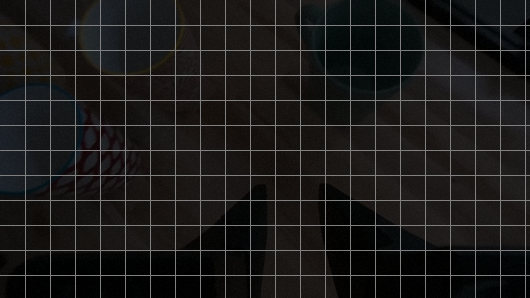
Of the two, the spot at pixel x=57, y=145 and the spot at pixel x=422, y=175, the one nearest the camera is the spot at pixel x=57, y=145.
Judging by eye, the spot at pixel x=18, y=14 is 34.9 cm from the camera.
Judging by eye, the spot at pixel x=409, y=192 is 27.4 cm from the camera.
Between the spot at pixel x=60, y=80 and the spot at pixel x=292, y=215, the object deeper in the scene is the spot at pixel x=60, y=80.
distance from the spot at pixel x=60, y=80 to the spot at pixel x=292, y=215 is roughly 31.2 cm
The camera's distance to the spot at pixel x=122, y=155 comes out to 24.5 cm.
